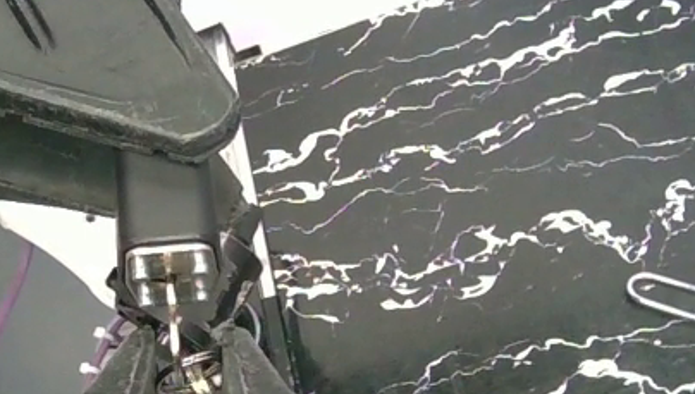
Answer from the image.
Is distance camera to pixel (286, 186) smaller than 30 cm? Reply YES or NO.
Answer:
NO
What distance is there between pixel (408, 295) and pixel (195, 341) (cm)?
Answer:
~41.5 cm
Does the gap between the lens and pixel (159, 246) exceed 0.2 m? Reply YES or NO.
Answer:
NO
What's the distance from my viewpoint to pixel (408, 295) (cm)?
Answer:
~53.8 cm
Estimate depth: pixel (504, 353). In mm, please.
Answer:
~505 mm
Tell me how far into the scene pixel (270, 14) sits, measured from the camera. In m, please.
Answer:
~0.713 m
